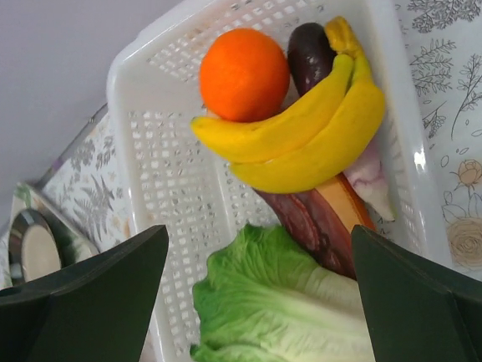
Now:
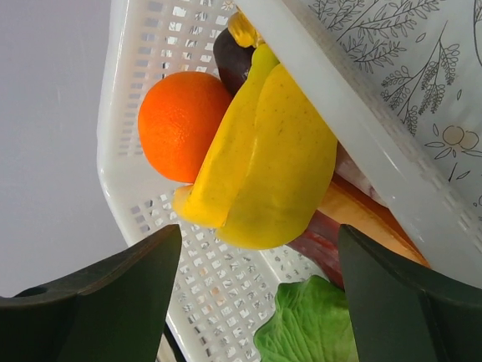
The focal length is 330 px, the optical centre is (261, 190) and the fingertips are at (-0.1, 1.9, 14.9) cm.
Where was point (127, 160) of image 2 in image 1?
[147, 66]
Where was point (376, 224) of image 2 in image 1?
[349, 204]
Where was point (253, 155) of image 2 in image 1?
[328, 127]
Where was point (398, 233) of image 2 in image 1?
[361, 214]
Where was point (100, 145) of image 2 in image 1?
[137, 44]
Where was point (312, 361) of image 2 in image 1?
[269, 280]
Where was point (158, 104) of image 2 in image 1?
[242, 48]
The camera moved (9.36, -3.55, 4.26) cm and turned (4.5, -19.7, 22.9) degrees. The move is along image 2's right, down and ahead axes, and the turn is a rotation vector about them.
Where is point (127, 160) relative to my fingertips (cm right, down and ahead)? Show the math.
In image 1: (147, 66)
Lens distortion: small
Without the rotation = (147, 66) rotated by (-4.5, 19.7, -22.9) degrees = (233, 130)
Shift in x = 233 - 127 = 106 px
Pixels from centre = 233 - 261 = -28 px
Depth = (focal length · move right - pixels from centre · move ahead) / shift = (330 · 9.36 - (-28) · 4.26) / 106 = (3088.8 - (-119.28)) / 106 = 3208.08 / 106 = 30.3 cm
Right of the camera ≈ -12.4 cm
Down from the camera ≈ -2.9 cm
From the fingertips = (right, down, depth) - fingertips = (-12.4, -2.9, 30.3) - (-0.1, 1.9, 14.9) = (-12.3, -4.8, 15.4) cm
Would the fingertips close on that exact spot? no
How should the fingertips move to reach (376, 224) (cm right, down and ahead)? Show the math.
In image 1: (349, 204)
Lens distortion: small
Without the rotation = (349, 204) rotated by (-4.5, 19.7, -22.9) degrees = (490, 167)
Shift in x = 490 - 376 = 114 px
Pixels from centre = 490 - 261 = 229 px
Depth = (focal length · move right - pixels from centre · move ahead) / shift = (330 · 9.36 - 229 · 4.26) / 114 = (3088.8 - 975.54) / 114 = 2113.26 / 114 = 18.5 cm
Right of the camera = (x - centre x) · depth / focal length = (376 - 261) · 18.5 / 330 = 6.4 cm
Down from the camera = (y - centre y) · depth / focal length = (224 - 190) · 18.5 / 330 = 1.9 cm
From the fingertips = (right, down, depth) - fingertips = (6.4, 1.9, 18.5) - (-0.1, 1.9, 14.9) = (6.5, 0.0, 3.6) cm
Would the fingertips close on that exact spot? no
